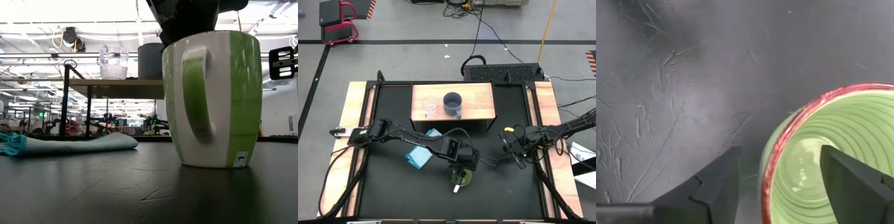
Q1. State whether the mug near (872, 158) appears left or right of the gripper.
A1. Right

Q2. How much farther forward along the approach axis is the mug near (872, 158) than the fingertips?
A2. About 1.3 centimetres

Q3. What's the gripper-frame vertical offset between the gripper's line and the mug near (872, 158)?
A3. Down 0.8 centimetres

